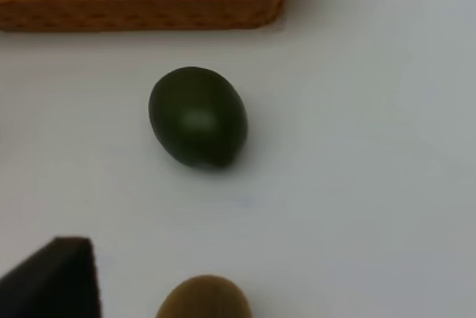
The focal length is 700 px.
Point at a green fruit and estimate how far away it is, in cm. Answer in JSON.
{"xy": [196, 109], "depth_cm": 43.1}
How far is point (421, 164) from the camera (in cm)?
46.0
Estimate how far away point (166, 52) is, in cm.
54.7
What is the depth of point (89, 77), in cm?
53.1
